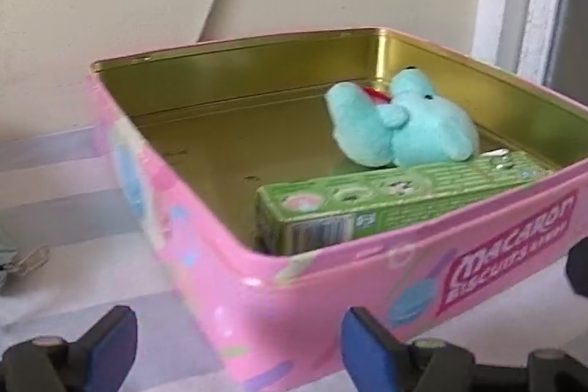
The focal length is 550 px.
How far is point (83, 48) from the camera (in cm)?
44.1
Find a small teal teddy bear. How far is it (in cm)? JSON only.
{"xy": [421, 127], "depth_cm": 33.8}
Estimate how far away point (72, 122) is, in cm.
46.9
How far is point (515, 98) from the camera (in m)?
0.39
